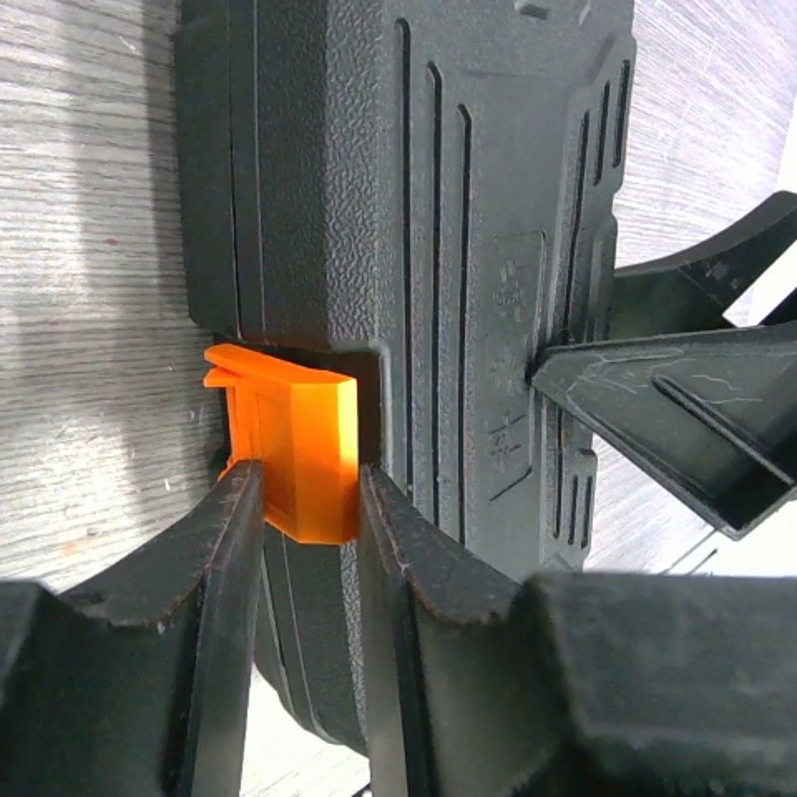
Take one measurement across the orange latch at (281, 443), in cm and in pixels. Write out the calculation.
Physical size: about 3.8 cm
Opposite edges: (281, 361), (281, 530)
Apparent size = 530 - 361 = 169 px
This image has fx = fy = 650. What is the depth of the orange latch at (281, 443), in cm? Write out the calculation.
Depth = focal length * physical size / apparent size = 650 * 3.8 / 169 = 14.6 cm
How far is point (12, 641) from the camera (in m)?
0.034
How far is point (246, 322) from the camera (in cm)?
14.7
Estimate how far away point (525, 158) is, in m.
0.174
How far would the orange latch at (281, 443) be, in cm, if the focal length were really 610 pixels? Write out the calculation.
Depth = focal length * physical size / apparent size = 610 * 3.8 / 169 = 13.7 cm
